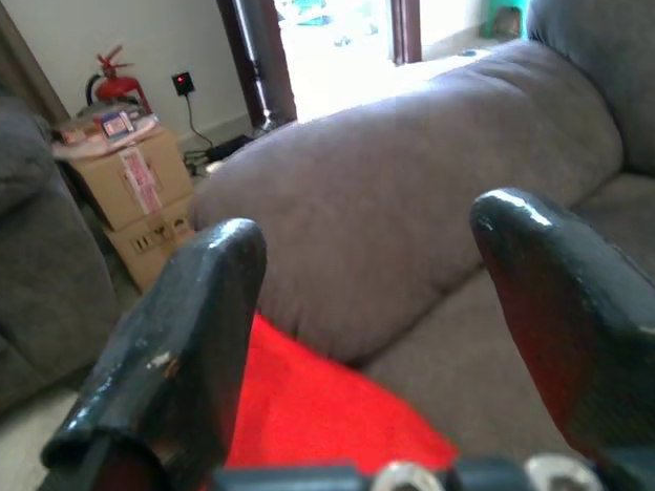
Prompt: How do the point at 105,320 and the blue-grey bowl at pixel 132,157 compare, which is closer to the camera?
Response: not in frame

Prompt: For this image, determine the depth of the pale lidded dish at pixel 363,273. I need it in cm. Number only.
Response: not in the image

